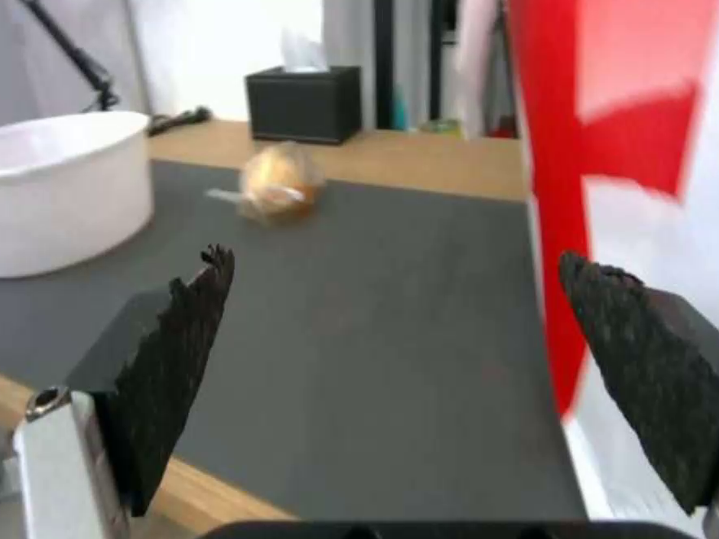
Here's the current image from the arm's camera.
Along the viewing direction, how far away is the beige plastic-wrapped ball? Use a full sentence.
The beige plastic-wrapped ball sits 48.4 cm from the camera.
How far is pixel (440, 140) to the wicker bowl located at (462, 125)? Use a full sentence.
There isn't a wicker bowl in this view.
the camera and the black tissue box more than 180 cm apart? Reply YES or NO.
NO
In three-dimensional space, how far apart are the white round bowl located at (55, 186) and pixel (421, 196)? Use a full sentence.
Going straight from the white round bowl located at (55, 186) to pixel (421, 196) covers 41.8 cm.
